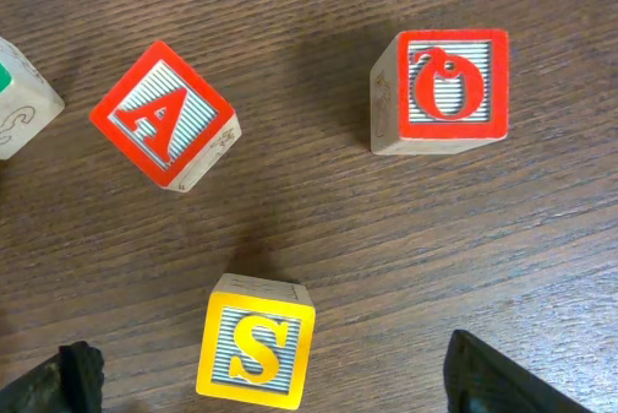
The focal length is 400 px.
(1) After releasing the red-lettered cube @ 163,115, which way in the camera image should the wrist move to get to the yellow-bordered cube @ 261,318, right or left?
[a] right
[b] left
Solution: a
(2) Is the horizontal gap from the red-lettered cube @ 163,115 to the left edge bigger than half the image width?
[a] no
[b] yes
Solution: a
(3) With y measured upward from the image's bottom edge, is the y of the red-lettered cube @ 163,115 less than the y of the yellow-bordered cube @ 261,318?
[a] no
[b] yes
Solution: a
